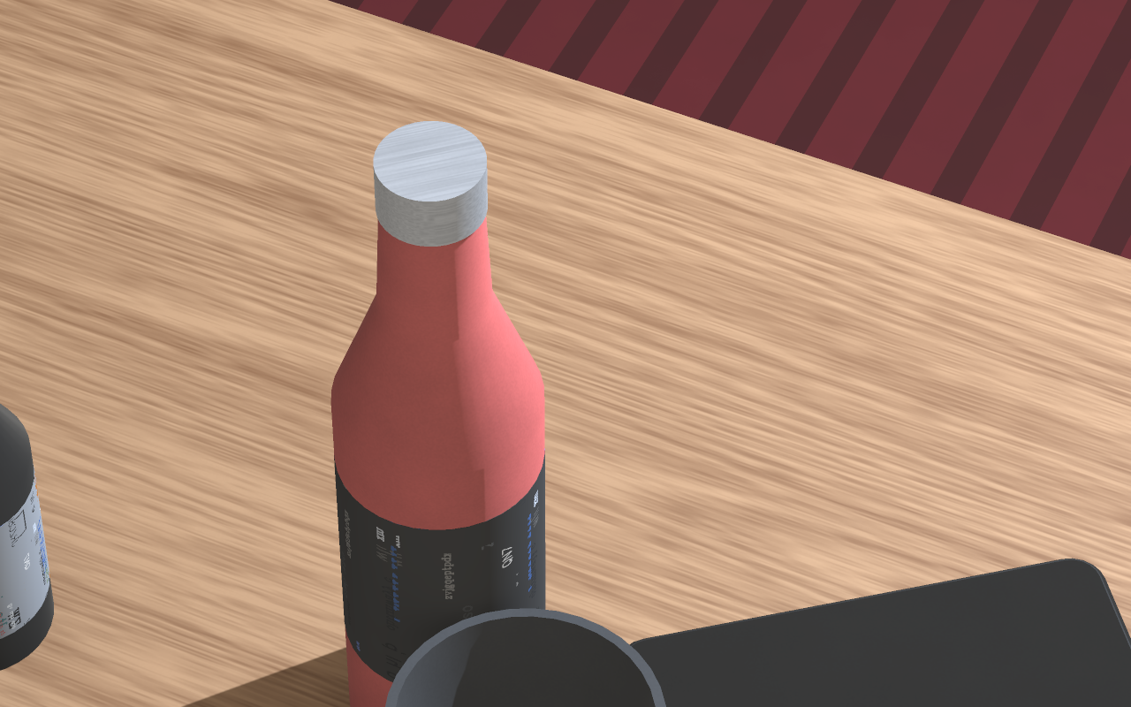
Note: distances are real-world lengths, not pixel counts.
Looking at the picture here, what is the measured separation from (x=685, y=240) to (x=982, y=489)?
0.471ft

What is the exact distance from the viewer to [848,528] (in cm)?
127.4

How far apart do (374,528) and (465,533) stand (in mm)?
27

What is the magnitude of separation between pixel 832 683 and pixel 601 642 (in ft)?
0.34

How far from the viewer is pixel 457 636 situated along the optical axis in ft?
3.77

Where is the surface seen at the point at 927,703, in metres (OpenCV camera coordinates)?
(0.110, 0.106, 1.217)

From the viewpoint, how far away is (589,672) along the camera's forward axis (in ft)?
3.81

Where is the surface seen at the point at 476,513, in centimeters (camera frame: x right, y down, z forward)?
(-2.5, 4.5, 112.2)

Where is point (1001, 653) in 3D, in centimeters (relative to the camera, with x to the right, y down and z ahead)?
(13.3, 9.2, 123.0)

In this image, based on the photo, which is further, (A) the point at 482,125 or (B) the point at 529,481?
(A) the point at 482,125

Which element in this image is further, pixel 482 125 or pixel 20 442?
pixel 482 125

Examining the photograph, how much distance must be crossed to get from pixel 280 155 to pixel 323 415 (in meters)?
0.12

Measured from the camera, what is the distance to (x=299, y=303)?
133.9 centimetres

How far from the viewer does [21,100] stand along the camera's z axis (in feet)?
4.61

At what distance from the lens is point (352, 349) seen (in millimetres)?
1113

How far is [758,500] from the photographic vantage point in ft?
4.21

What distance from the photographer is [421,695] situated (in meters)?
1.15

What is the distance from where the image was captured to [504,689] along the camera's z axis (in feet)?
3.84

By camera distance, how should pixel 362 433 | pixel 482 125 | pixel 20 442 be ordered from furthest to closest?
pixel 482 125, pixel 20 442, pixel 362 433

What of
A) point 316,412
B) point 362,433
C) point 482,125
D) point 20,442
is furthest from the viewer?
point 482,125

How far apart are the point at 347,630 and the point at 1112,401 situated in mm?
278
